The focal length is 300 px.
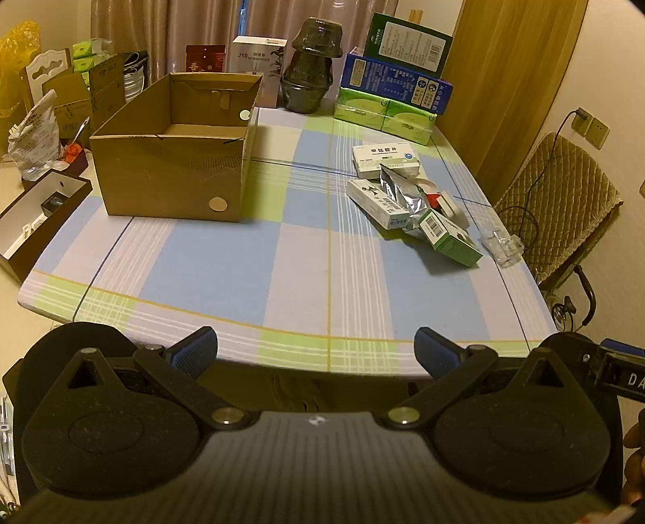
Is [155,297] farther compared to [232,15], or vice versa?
[232,15]

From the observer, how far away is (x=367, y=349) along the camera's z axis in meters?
0.311

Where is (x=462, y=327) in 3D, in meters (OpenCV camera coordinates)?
(0.190, 0.092, 0.353)

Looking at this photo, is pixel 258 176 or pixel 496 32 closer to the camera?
pixel 258 176

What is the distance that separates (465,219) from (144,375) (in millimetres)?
506

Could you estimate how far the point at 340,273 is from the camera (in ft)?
1.249

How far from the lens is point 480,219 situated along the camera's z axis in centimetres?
55.2

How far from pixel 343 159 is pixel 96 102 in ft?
3.631

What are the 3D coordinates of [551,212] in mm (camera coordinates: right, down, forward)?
(787, -149, 781)

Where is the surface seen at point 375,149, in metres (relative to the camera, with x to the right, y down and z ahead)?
(0.115, -0.213, 0.565)

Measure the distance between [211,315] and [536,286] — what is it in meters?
0.529

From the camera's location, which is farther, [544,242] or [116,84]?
[116,84]

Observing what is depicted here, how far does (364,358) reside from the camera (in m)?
0.303

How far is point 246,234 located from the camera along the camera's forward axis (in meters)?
0.399

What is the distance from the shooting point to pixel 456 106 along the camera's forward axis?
2.805 ft

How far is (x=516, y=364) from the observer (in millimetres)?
76

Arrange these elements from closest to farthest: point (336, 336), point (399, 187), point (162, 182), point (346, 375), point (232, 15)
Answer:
point (346, 375), point (336, 336), point (162, 182), point (399, 187), point (232, 15)

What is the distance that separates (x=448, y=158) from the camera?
729 millimetres

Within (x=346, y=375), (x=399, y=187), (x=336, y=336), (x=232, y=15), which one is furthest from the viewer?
(x=232, y=15)

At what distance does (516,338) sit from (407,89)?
2.033 feet

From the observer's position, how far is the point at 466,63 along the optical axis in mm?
738

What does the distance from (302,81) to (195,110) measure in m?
0.271

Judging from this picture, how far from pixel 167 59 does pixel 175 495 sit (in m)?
1.945
